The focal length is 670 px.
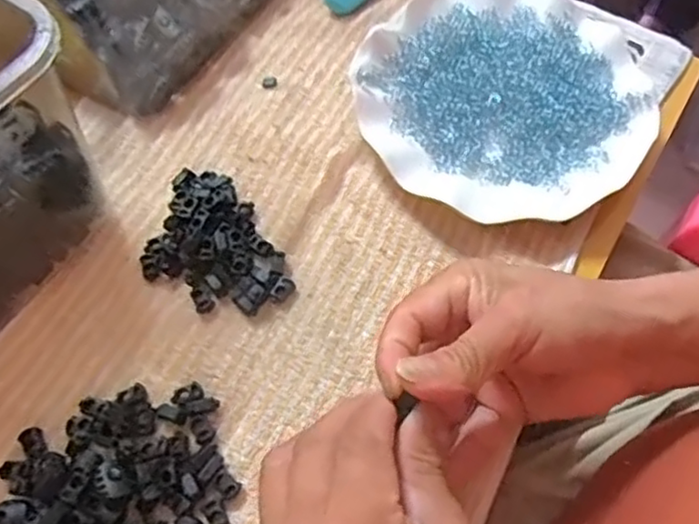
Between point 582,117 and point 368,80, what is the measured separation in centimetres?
13.6

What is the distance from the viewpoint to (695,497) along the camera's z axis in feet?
0.933

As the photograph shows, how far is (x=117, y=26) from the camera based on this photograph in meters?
0.439

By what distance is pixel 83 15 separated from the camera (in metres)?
0.438

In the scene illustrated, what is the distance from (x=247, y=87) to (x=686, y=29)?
0.888 meters

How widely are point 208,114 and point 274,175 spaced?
65 millimetres

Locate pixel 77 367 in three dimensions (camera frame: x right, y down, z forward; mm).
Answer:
(-142, 56, 376)

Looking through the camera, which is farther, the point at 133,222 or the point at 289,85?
the point at 289,85

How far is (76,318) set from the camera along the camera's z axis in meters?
0.388

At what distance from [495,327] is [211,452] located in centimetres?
16.3

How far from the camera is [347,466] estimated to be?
254mm

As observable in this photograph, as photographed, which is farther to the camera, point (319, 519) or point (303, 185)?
point (303, 185)

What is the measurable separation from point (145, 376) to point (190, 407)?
0.033 meters

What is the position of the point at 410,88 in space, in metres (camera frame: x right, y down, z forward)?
(0.039, -0.109, 0.425)

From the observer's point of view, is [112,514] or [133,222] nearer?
[112,514]

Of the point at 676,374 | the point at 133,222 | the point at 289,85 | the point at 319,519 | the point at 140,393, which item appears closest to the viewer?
the point at 319,519

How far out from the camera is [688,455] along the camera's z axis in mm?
304

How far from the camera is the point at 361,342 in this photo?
366 mm

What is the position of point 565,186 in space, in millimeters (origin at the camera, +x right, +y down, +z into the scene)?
(129, -45, 390)

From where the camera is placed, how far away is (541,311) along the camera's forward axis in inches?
10.86

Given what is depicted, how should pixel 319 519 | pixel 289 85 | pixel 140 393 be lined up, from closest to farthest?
pixel 319 519 → pixel 140 393 → pixel 289 85

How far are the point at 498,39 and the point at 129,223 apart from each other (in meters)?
0.259

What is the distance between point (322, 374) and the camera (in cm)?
36.6
